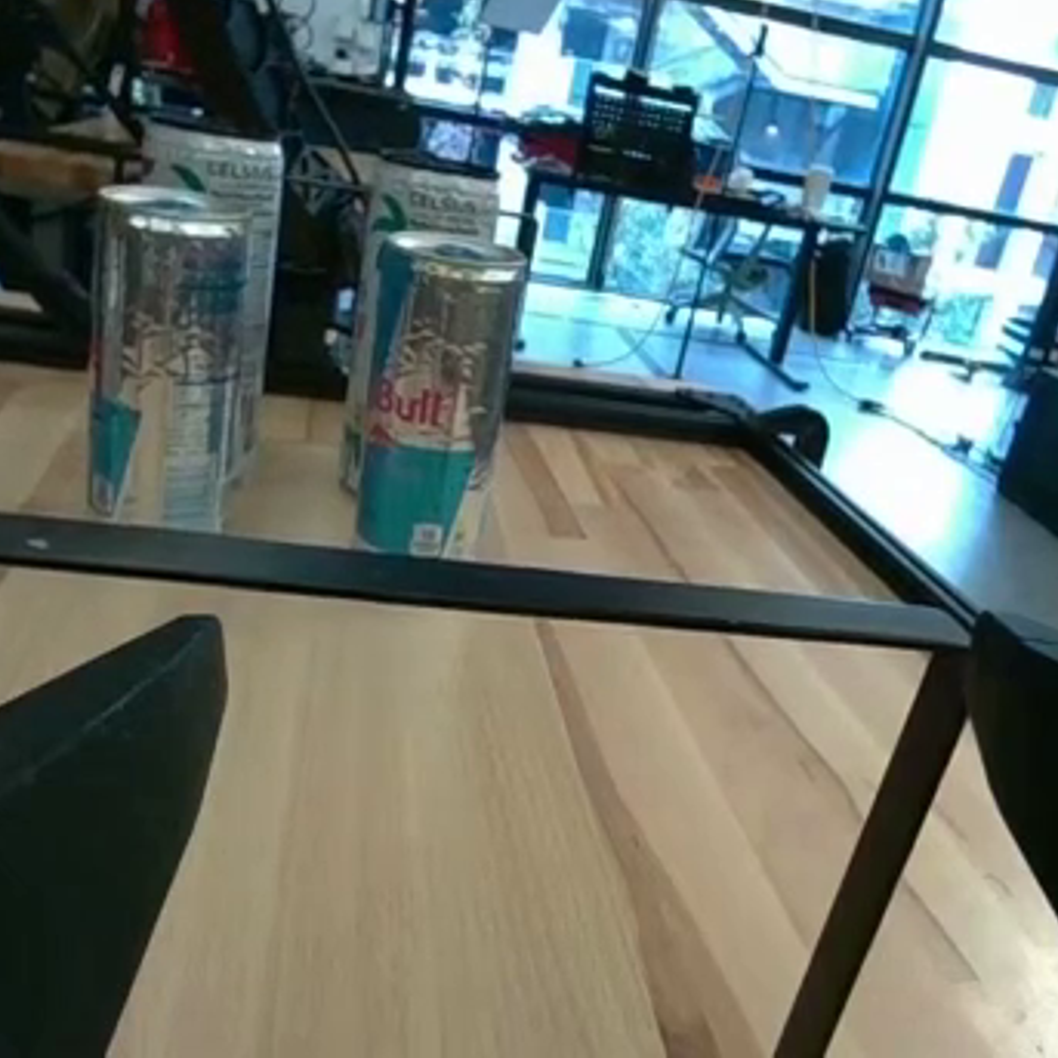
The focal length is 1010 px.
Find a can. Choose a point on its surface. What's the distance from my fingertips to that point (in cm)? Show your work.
Where the fingertips would meet: pixel (618, 677), depth ~ 10.9 cm
Can: pixel (451, 276), depth ~ 35.1 cm
Forward = object depth - fingertip depth = 35.1 - 10.9 = 24.2 cm
Right of the fingertips ~ -3.5 cm
Down from the fingertips ~ -9.9 cm
Total distance = sqrt(forward**2 + right**2 + down**2) = sqrt(24.2**2 + (-3.5)**2 + (-9.9)**2) = 26.4 cm
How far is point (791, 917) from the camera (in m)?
0.339
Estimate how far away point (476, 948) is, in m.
0.259
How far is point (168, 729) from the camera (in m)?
0.088
